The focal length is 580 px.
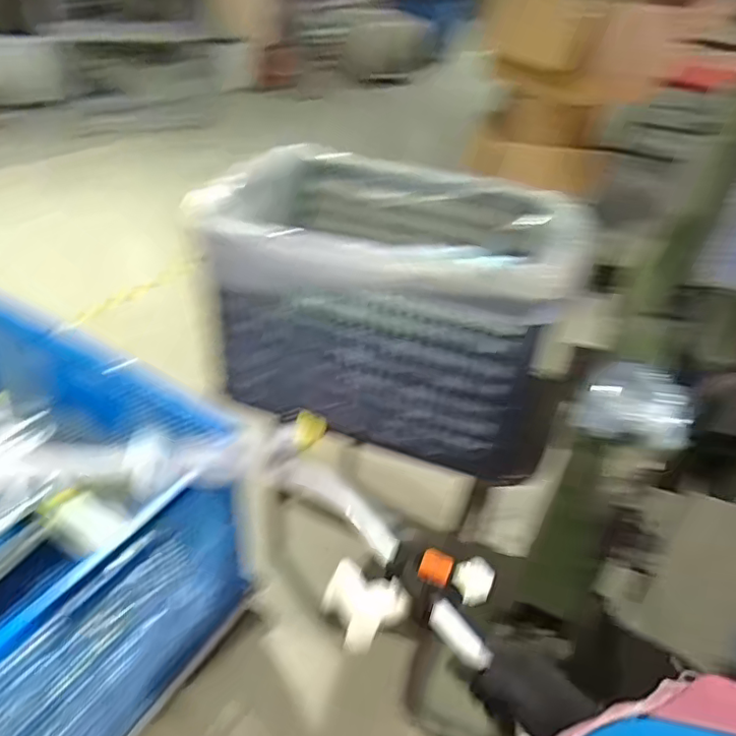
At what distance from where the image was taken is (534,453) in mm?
1080

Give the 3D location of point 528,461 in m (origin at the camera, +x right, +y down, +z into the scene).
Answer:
(0.299, 0.174, 1.083)

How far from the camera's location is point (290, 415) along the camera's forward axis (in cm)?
117.6

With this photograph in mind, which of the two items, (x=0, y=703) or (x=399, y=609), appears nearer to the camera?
(x=399, y=609)

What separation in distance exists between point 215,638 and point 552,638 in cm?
82.1

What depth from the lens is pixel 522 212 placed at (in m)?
1.220

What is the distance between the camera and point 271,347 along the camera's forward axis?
42.31 inches

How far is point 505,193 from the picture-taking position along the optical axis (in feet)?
3.983

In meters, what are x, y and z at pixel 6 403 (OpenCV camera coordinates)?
(-1.021, 0.099, 1.639)

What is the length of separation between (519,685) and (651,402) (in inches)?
20.01

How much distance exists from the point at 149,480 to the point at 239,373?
1.704ft

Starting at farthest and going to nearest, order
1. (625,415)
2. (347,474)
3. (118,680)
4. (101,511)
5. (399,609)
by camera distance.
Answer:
1. (347,474)
2. (101,511)
3. (118,680)
4. (625,415)
5. (399,609)

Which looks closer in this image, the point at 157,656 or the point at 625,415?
the point at 625,415

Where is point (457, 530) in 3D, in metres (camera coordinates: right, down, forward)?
(0.295, 0.531, 1.899)

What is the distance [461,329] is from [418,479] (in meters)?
1.029

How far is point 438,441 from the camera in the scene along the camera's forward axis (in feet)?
3.558

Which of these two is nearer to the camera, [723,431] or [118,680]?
[723,431]

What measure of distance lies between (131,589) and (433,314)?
0.816 m

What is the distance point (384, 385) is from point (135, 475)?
790 mm

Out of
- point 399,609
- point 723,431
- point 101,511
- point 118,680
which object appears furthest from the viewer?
point 101,511

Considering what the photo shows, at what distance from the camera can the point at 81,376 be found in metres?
1.402

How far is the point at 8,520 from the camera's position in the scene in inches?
53.54

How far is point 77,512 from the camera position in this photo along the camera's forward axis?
141.7cm
